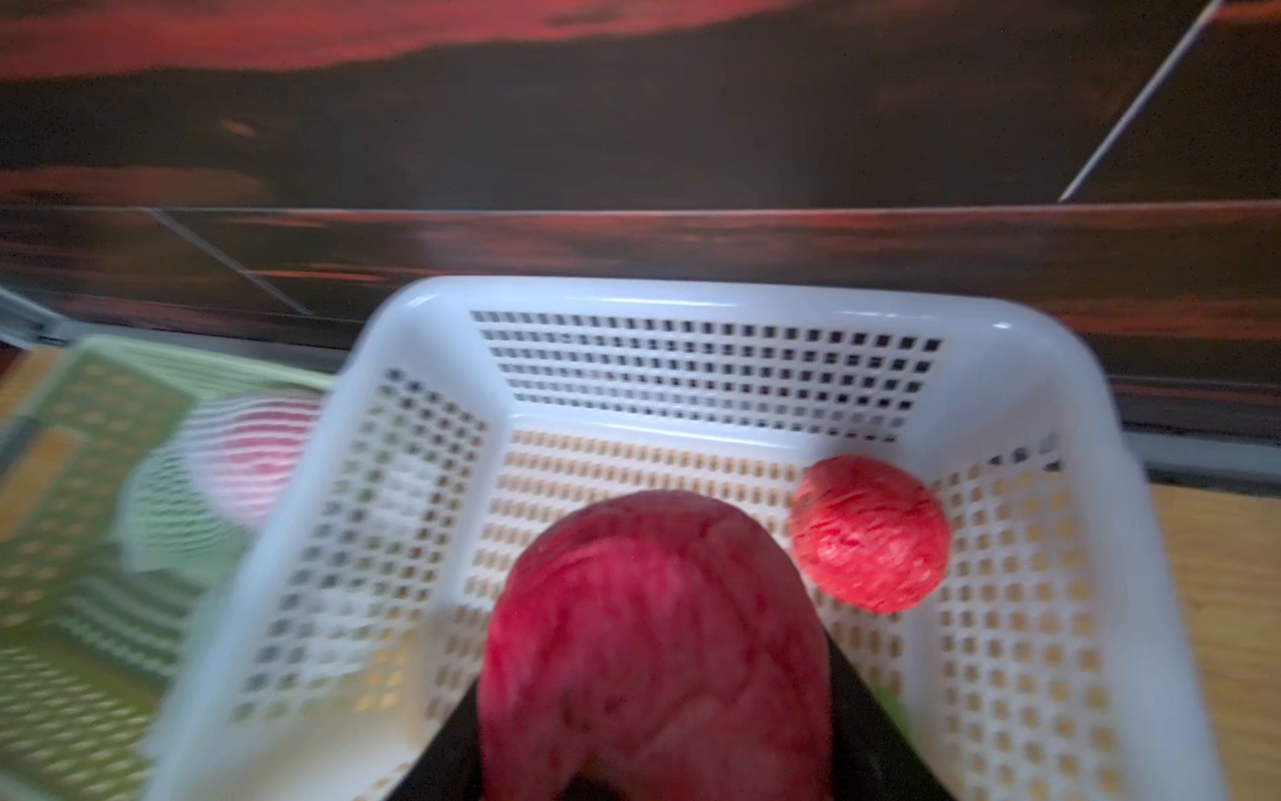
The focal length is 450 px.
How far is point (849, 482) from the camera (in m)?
0.210
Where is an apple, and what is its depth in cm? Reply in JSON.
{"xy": [658, 623], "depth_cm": 6.3}
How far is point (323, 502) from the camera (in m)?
0.225
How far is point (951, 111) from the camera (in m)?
0.128
